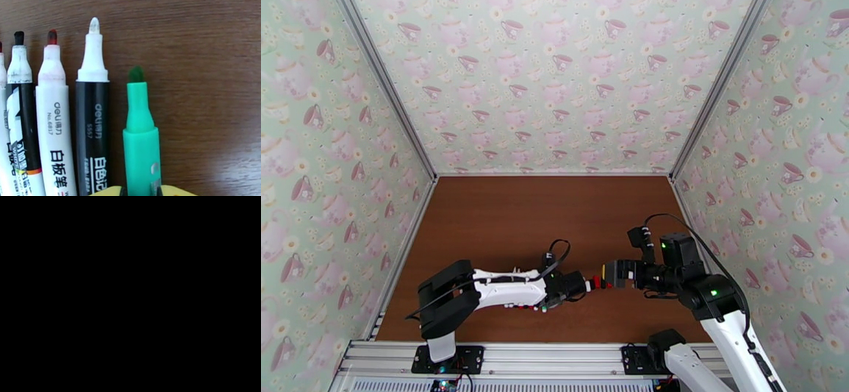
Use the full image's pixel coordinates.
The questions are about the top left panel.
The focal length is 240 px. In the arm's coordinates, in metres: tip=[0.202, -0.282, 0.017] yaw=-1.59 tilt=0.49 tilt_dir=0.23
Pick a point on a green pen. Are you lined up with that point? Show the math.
Green pen: at (140, 145)
Going straight down, the gripper lands at: (148, 192)
Offset right in the image ≈ -0.003 m
Offset up in the image ≈ 0.023 m
Image right, in the arm's axes = (cos(yaw), sin(yaw)) = (cos(-1.59), sin(-1.59)) = (-0.019, -1.000)
Image up, in the arm's axes = (-sin(yaw), cos(yaw)) = (1.000, -0.019)
Move = offset right * image right + offset up * image up = -0.003 * (-0.019, -1.000) + 0.023 * (1.000, -0.019) = (0.023, 0.003) m
Goal = tip + move = (0.202, -0.282) + (0.023, 0.003) = (0.225, -0.279) m
Distance to move = sqrt(0.023^2 + 0.003^2) = 0.023 m
Lined up (within 0.02 m)? 0.023 >= 0.02, so no
